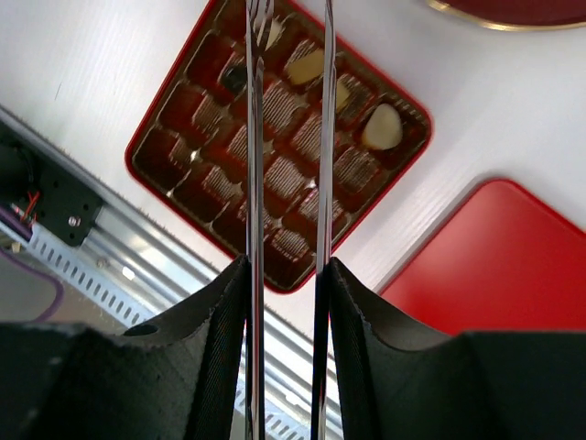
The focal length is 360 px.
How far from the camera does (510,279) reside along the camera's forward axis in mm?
308

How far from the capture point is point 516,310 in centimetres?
31.4

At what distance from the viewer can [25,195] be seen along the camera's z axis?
371 millimetres

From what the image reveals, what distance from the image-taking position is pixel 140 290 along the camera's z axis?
392mm

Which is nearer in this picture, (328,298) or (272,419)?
(328,298)

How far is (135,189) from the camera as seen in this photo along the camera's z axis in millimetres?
362

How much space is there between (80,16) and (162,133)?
0.483 ft

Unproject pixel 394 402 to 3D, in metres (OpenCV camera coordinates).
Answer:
(0.016, 0.029, 0.056)

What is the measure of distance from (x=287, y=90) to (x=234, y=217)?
114 mm

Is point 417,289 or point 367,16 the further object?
point 417,289

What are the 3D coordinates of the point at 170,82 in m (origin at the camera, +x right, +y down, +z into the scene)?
(-0.095, -0.104, 0.273)

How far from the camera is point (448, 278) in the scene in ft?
1.043

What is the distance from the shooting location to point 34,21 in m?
0.336

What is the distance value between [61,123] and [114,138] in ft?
0.201

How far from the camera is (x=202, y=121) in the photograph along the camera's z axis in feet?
0.987

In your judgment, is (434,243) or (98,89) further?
(98,89)

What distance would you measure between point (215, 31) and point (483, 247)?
276 mm
